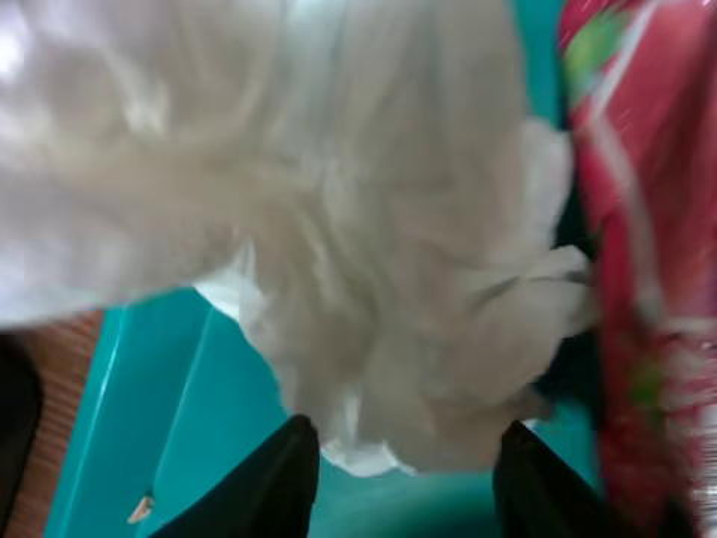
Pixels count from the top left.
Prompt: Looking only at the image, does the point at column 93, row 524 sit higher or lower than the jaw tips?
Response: lower

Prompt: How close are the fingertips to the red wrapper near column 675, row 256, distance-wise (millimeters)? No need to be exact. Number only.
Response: 59

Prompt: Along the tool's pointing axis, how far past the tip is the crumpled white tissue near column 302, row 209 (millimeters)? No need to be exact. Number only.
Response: 22

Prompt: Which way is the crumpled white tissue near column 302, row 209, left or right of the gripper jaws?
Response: left

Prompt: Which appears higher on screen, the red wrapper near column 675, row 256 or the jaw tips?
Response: the red wrapper near column 675, row 256

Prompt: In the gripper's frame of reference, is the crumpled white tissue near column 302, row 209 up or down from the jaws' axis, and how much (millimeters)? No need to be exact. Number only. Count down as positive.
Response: -40

